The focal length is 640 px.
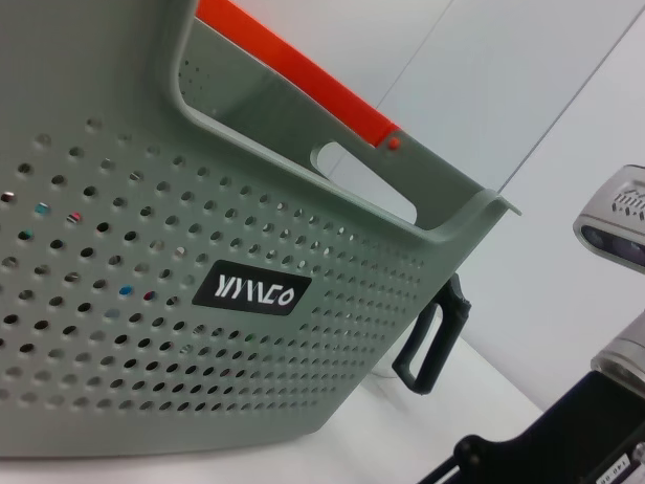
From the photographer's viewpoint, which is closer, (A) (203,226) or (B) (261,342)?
(A) (203,226)

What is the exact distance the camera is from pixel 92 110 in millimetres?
177

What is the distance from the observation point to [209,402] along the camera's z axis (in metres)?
0.290

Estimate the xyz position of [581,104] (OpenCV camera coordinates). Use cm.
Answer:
(36.5, -19.4, 91.0)

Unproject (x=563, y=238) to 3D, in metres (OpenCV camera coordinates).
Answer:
(0.340, -0.005, 0.907)

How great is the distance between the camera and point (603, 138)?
89.0cm

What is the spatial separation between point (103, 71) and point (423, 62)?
0.522 metres

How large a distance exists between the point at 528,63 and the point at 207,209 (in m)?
0.661

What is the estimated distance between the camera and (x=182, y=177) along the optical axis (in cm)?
20.7

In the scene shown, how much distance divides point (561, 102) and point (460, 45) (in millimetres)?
294

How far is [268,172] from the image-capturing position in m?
0.223

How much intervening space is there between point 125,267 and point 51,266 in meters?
0.024

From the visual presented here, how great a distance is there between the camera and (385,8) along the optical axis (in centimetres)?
57.3

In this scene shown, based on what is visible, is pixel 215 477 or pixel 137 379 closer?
pixel 137 379

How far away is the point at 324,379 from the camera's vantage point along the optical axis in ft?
1.154

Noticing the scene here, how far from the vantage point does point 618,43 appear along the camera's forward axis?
892mm

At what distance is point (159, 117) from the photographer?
0.188m

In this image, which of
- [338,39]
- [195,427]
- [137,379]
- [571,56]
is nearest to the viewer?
[137,379]

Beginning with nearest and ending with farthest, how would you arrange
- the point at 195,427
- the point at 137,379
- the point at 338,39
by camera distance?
the point at 137,379 < the point at 195,427 < the point at 338,39

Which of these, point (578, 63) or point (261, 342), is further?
point (578, 63)

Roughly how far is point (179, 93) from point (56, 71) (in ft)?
0.107

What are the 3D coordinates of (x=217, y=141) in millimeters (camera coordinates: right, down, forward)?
(-33, -32, 201)

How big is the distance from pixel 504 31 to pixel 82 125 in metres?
0.625
